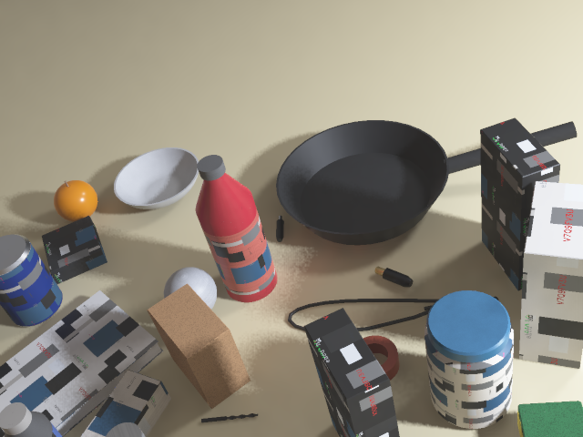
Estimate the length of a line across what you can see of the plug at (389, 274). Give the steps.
Physical size ≈ 5.2 cm
Opposite edges: (375, 269), (412, 284)
Apparent size = √((412 − 375)² + (284 − 269)²) = 40 px
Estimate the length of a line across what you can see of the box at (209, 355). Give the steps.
Physical size ≈ 13.3 cm
Opposite edges: (166, 297), (235, 390)
Apparent size = √((235 − 166)² + (390 − 297)²) = 116 px
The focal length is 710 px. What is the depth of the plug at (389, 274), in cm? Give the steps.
Distance from the camera = focal length × physical size ÷ apparent size = 710 × 5.2 ÷ 40 = 92.3 cm
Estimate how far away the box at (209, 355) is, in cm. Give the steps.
Distance from the camera = focal length × physical size ÷ apparent size = 710 × 13.3 ÷ 116 = 81.4 cm
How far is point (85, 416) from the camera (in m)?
0.830
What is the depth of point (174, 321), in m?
0.777
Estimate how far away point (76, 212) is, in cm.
106.0
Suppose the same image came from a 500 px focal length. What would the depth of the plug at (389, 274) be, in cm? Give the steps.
Distance from the camera = focal length × physical size ÷ apparent size = 500 × 5.2 ÷ 40 = 65.0 cm
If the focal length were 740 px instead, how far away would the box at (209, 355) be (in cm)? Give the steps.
Distance from the camera = focal length × physical size ÷ apparent size = 740 × 13.3 ÷ 116 = 84.8 cm
